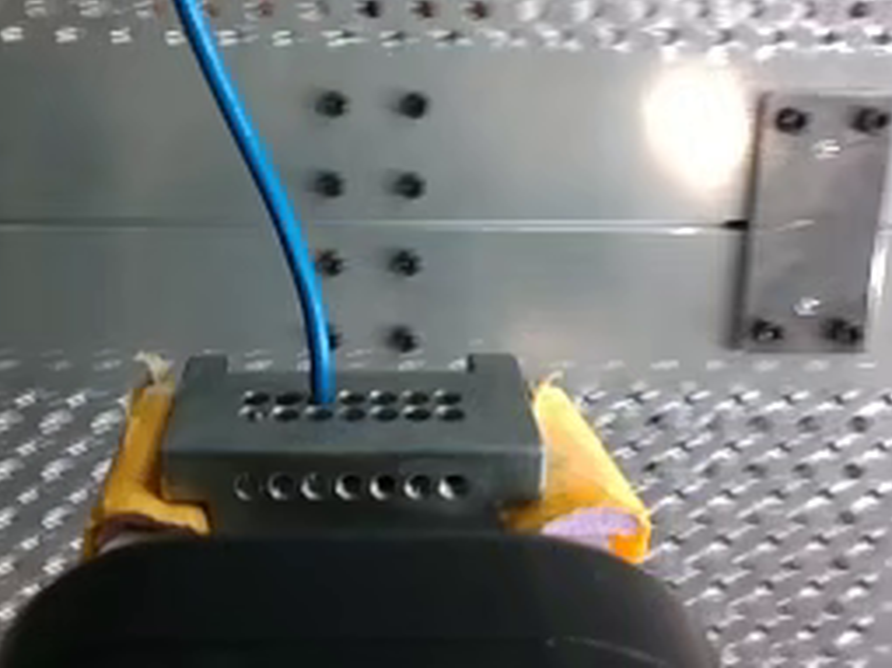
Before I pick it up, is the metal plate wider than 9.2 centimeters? Nope.
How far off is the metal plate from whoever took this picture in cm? 40.0 centimeters.
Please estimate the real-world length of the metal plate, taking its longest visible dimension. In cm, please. 9.7 centimeters.
